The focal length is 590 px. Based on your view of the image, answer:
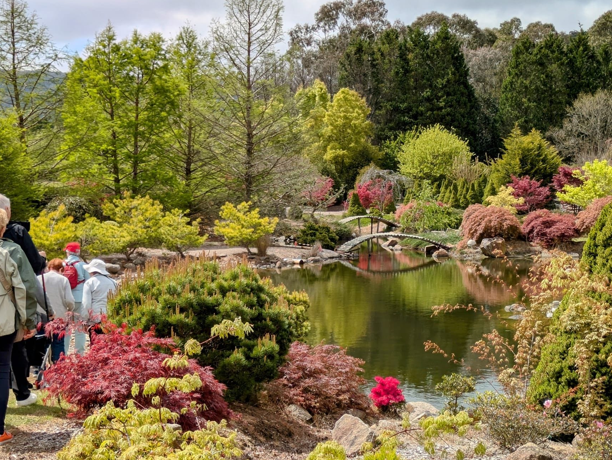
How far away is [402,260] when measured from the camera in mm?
20104

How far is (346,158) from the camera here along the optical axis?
34.2 metres

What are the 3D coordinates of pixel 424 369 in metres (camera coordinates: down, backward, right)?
(2.04, -8.63, 1.75)

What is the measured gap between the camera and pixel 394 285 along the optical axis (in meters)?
15.4

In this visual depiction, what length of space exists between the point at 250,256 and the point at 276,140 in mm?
5874

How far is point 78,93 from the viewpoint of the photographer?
1860cm

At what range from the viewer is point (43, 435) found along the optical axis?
13.4 ft

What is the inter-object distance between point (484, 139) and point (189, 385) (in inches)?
1439

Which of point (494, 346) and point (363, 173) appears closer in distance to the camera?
point (494, 346)

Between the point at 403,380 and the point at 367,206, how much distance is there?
20.6 m

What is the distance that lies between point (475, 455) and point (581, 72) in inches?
1371

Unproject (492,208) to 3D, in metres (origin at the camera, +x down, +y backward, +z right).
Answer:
(-0.79, -21.20, 6.71)

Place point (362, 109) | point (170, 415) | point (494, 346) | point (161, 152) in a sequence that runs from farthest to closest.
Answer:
1. point (362, 109)
2. point (161, 152)
3. point (494, 346)
4. point (170, 415)

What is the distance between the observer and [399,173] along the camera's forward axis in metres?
31.9

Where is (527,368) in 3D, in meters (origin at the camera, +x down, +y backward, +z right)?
(1.41, -5.97, 2.27)

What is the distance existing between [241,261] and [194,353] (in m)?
1.70

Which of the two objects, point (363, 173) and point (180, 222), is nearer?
point (180, 222)

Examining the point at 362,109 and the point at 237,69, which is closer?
the point at 237,69

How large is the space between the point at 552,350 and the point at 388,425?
1.70 m

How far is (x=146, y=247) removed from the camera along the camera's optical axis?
667 inches

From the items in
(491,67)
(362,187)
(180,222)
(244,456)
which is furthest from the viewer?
(491,67)

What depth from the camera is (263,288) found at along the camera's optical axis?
5928mm

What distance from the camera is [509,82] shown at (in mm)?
35672
